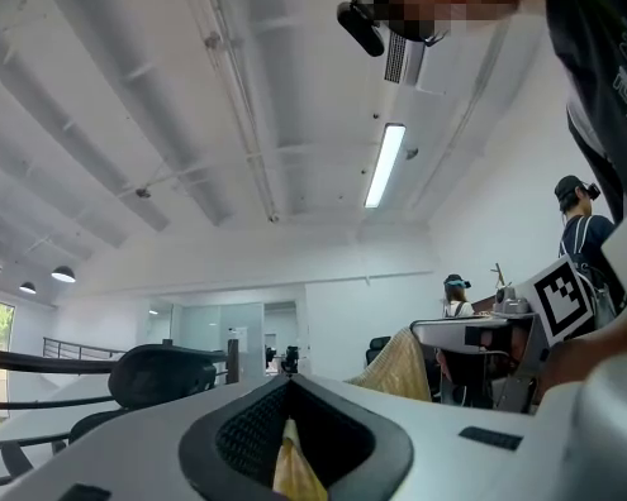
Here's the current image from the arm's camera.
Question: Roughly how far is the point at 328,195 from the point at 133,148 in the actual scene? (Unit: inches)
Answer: Around 126.9 inches

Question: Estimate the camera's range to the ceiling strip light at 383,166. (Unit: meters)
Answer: Around 2.164 meters

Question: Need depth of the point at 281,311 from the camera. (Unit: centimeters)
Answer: Around 578.8 centimeters

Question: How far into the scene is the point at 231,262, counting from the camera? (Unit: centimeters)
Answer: Around 346.2 centimeters

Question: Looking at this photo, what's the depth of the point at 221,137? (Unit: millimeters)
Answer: Around 2287 millimeters

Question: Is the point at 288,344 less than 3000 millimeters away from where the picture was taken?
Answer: Nope

